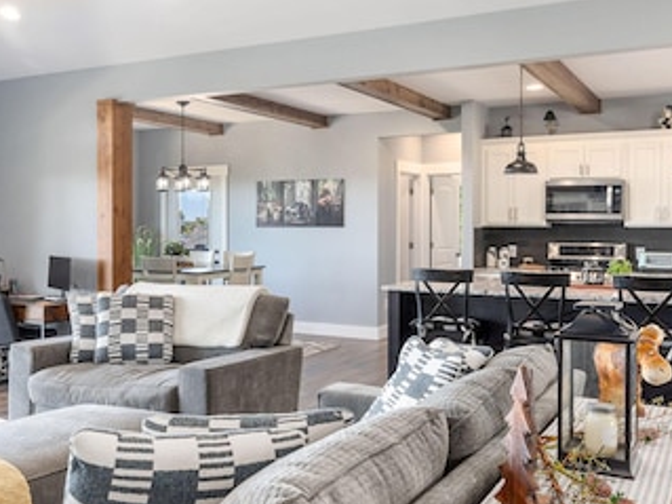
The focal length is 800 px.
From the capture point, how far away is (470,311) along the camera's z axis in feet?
19.8

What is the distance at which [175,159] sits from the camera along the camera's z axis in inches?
412

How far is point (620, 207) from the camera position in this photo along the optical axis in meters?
8.39

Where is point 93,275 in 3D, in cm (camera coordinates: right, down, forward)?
(-201, 19, 640)

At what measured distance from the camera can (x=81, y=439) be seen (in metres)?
1.43

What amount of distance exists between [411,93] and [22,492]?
6296mm

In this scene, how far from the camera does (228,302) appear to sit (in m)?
4.73

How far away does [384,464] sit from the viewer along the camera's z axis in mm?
1453

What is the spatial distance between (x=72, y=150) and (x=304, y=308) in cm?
419

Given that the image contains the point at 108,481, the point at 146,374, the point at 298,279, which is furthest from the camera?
the point at 298,279

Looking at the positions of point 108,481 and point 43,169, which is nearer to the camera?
point 108,481

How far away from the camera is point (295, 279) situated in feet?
32.8

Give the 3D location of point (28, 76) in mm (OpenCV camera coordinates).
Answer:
(-2669, -1523, 6629)

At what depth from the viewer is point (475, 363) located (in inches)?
106

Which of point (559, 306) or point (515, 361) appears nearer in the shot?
point (515, 361)

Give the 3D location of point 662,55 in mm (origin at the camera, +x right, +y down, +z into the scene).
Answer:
(2512, -1532, 6643)

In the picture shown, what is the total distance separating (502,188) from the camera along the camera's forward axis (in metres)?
8.92

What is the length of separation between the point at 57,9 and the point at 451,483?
5.01 meters

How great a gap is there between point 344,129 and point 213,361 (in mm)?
5947

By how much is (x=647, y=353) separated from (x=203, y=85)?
4354mm

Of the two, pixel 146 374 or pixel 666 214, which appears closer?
pixel 146 374

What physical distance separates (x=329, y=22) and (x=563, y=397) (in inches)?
158

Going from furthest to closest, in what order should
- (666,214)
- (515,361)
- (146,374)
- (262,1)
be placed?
(666,214) → (262,1) → (146,374) → (515,361)
